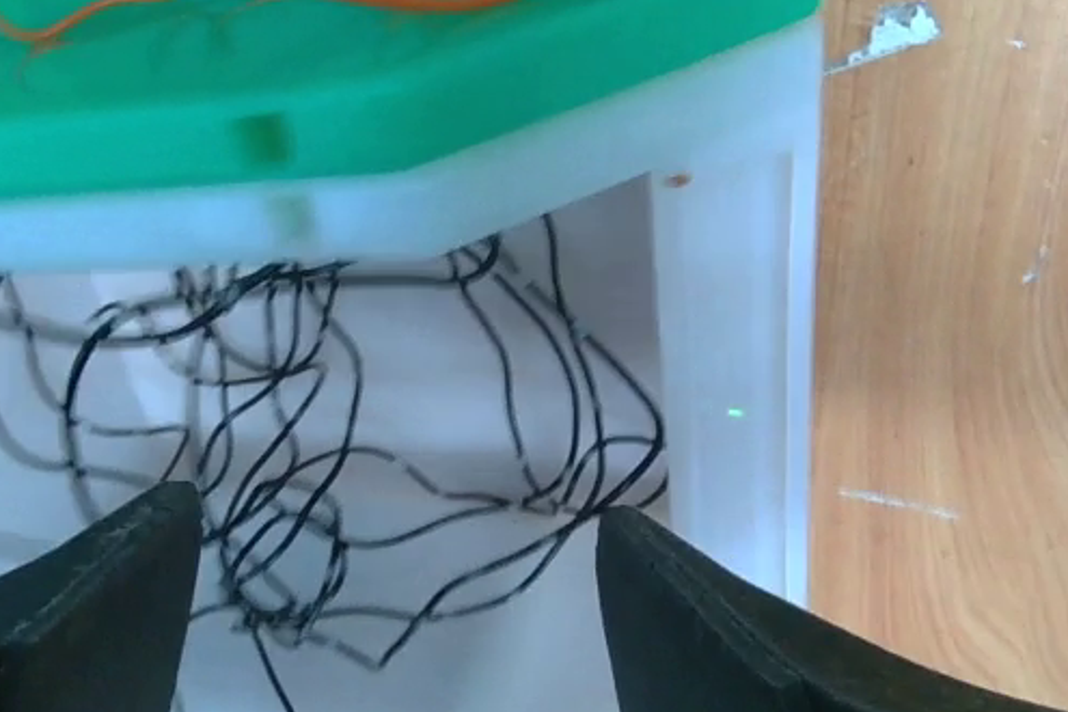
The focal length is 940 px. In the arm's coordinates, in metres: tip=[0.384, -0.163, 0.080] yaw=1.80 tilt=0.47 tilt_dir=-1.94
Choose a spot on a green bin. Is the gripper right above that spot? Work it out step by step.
Green bin: pixel (115, 106)
Going straight down, the gripper lands at: (515, 332)
Error right in the picture ≈ -0.031 m
Error up in the picture ≈ 0.066 m
Picture right, in the arm's axes = (cos(yaw), sin(yaw)) = (cos(1.80), sin(1.80)) = (-0.227, 0.974)
Picture up, in the arm's axes = (-sin(yaw), cos(yaw)) = (-0.974, -0.227)
Move = error right × picture right + error up × picture up = -0.031 × (-0.227, 0.974) + 0.066 × (-0.974, -0.227) = (-0.057, -0.045) m
Goal = tip + move = (0.384, -0.163) + (-0.057, -0.045) = (0.327, -0.208) m
Length of the move = √((-0.057)² + (-0.045)²) = 0.073 m
Lined up (within 0.02 m)? 0.073 ≥ 0.02, so no
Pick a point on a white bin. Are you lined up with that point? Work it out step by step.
White bin: pixel (732, 408)
Going straight down, the gripper lands at: (515, 332)
Error right in the picture ≈ 0.045 m
Error up in the picture ≈ 0.016 m (as if seen from straight overhead; perspective puts the point's pixel below the landing spot)
Picture right, in the arm's axes = (cos(yaw), sin(yaw)) = (cos(1.80), sin(1.80)) = (-0.227, 0.974)
Picture up, in the arm's axes = (-sin(yaw), cos(yaw)) = (-0.974, -0.227)
Move = error right × picture right + error up × picture up = 0.045 × (-0.227, 0.974) + 0.016 × (-0.974, -0.227) = (-0.026, 0.040) m
Goal = tip + move = (0.384, -0.163) + (-0.026, 0.040) = (0.358, -0.123) m
Length of the move = √((-0.026)² + 0.040²) = 0.048 m
Lined up (within 0.02 m)? 0.048 ≥ 0.02, so no
